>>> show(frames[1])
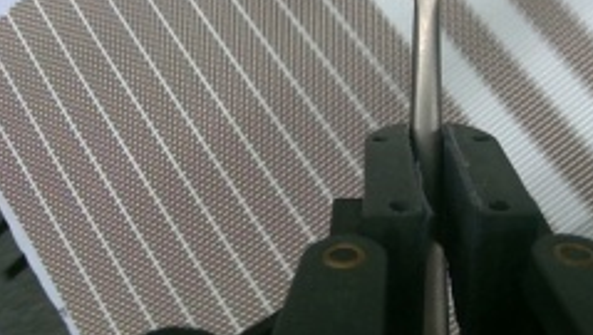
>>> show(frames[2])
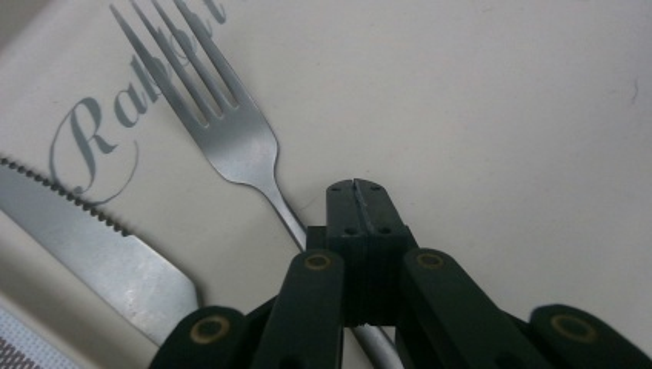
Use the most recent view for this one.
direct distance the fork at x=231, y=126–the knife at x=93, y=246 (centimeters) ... 5.9
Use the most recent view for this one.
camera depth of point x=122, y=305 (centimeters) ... 10.5
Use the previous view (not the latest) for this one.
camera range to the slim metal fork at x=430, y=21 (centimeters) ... 8.9
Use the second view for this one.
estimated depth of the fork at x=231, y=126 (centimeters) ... 11.6
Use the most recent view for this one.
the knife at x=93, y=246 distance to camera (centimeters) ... 10.8
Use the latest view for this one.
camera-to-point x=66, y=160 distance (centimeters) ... 11.2
